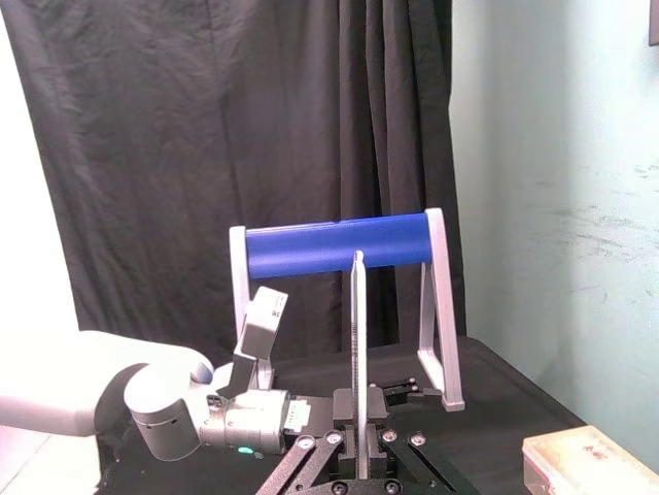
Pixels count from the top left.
| point (642, 234) depth value | 0.701 m. |
| point-to-point distance point (246, 374)–point (642, 234) | 0.726 m. |
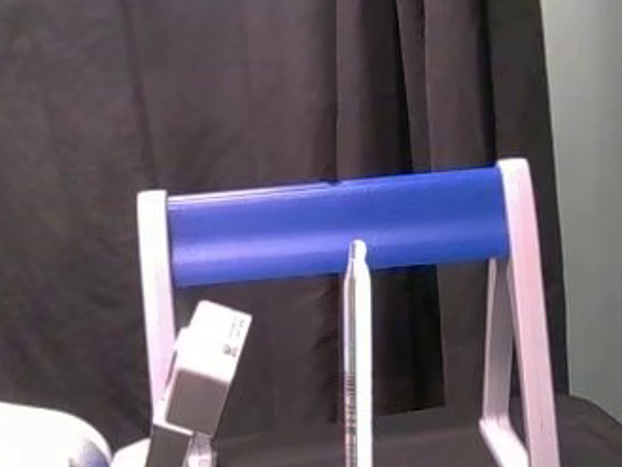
| point (394, 295) depth value | 1.094 m. |
| point-to-point distance point (137, 237)–point (311, 299) | 0.342 m. |
